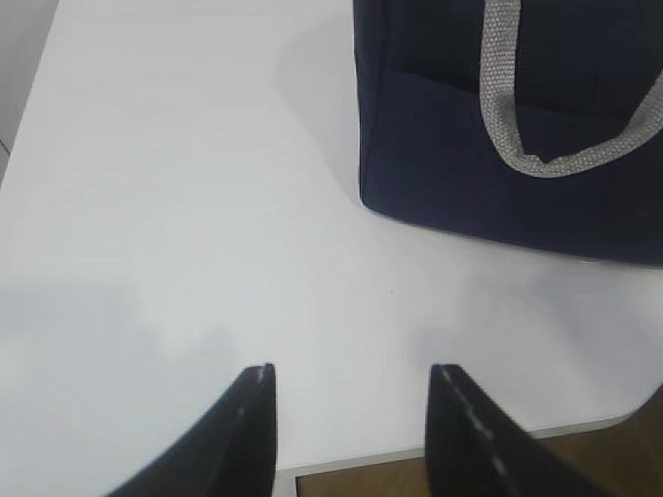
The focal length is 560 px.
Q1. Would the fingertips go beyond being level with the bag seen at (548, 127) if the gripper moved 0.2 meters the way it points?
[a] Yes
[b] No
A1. a

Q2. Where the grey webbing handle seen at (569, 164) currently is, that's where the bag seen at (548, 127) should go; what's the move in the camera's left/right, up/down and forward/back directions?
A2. Right by 0.008 meters, down by 0.015 meters, back by 0.000 meters.

